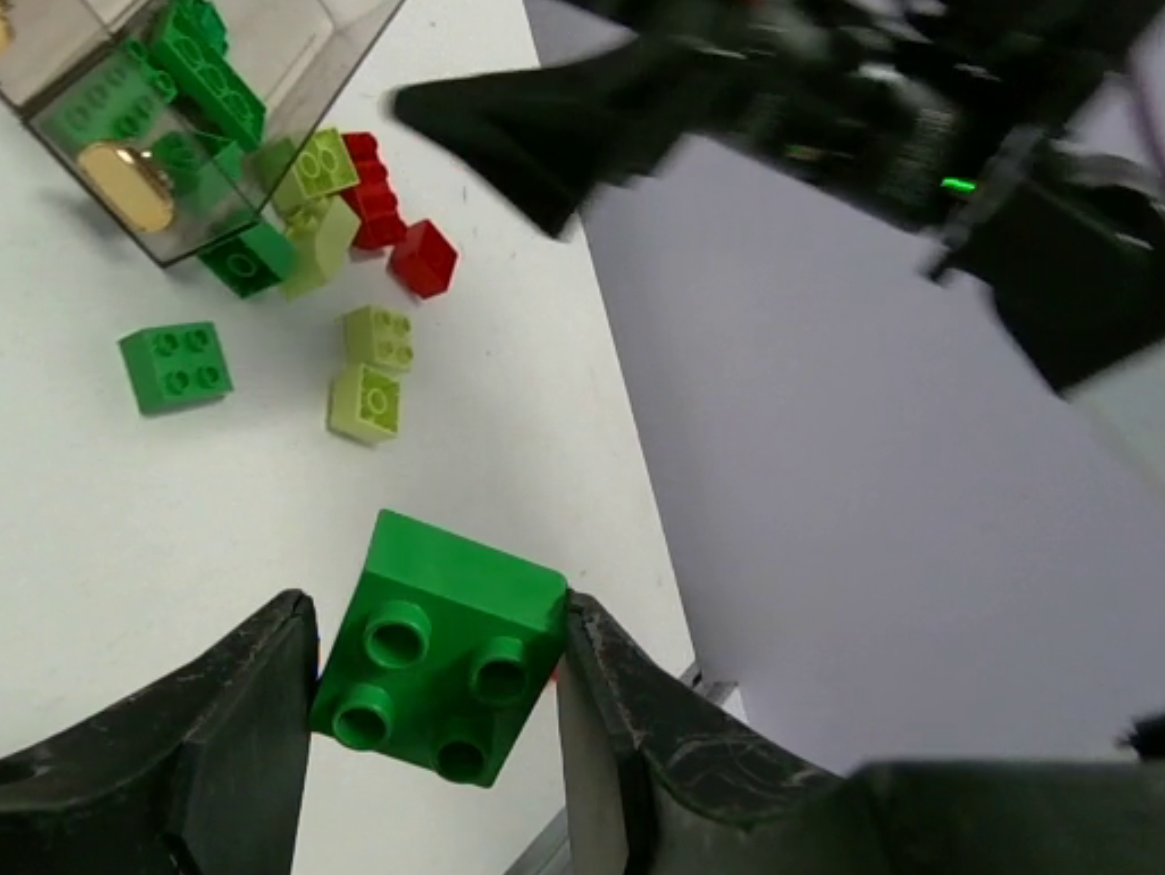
Query: Sweeping the red lego at 423,260 away from the square green brick at 175,362 means moving it which way in the image, right or left?
Result: Right.
Query: After a top-bottom mirror of this image, would the square green brick at 175,362 sit in the left or right half?
Result: Left.
Query: If the camera's view of one object were obstructed by the other after lining them up, which would be getting obstructed, the rounded dark green lego at 398,630 or the red lego at 423,260?
Result: The red lego.
Query: Which would a lidar pulse from the camera bounce back from later: the red lego at 423,260 or the rounded dark green lego at 398,630?
Result: The red lego.
Query: If a scanner read this picture from top to bottom, which of the rounded dark green lego at 398,630 or the red lego at 423,260 would get scanned last?
Result: The rounded dark green lego.
